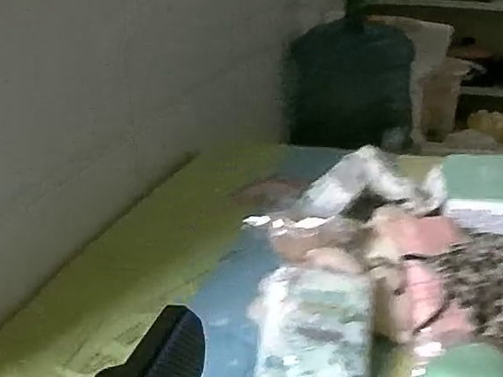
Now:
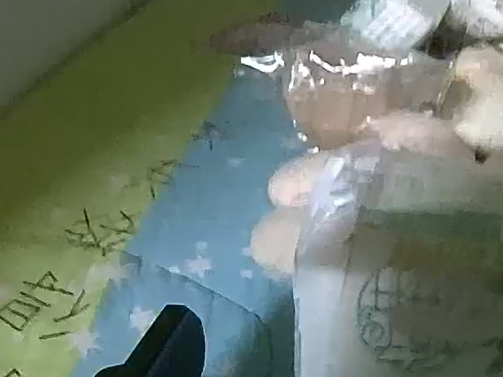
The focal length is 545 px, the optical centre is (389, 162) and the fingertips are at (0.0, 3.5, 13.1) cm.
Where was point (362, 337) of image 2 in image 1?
[283, 336]
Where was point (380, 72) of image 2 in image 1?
[316, 226]
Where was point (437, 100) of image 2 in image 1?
[344, 240]
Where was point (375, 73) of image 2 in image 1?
[313, 227]
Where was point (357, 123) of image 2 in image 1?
[305, 252]
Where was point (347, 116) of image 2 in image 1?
[301, 249]
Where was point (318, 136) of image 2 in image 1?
[288, 259]
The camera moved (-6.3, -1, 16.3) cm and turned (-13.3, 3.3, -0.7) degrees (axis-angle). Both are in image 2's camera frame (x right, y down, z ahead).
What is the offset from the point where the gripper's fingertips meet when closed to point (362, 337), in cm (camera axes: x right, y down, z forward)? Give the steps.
In image 1: (283, 336)
Lens distortion: too large to triangulate
Estimated depth: about 10.4 cm
Right of the camera: about -0.5 cm
Down from the camera: about 3.5 cm
From the fingertips = (right, down, depth) - fingertips = (-0.5, 3.5, 10.4) - (0.0, 3.5, 13.1) = (-0.5, 0.0, -2.7) cm
Between the fingers? maybe
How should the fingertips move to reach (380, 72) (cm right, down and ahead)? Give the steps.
In image 1: (316, 226)
Lens distortion: small
Without the rotation = (316, 226) rotated by (13.3, -3.3, 0.7) degrees = (284, 98)
Disparity in x = 284 - 380 = -96 px
Pixels from centre = 284 - 389 = -105 px
Depth = (focal length * move right - pixels from centre * move ahead) / disparity = (545 * (-6.3) - (-105) * 16.3) / (-96) = (-3433.5 - (-1711.5)) / (-96) = -1722 / (-96) = 17.9 cm
Right of the camera = (x - centre x) * depth / focal length = (380 - 389) * 17.9 / 545 = -0.3 cm
Down from the camera = (y - centre y) * depth / focal length = (72 - 162) * 17.9 / 545 = -3.0 cm
From the fingertips = (right, down, depth) - fingertips = (-0.3, -3.0, 17.9) - (0.0, 3.5, 13.1) = (-0.3, -6.5, 4.8) cm
Between the fingers? no
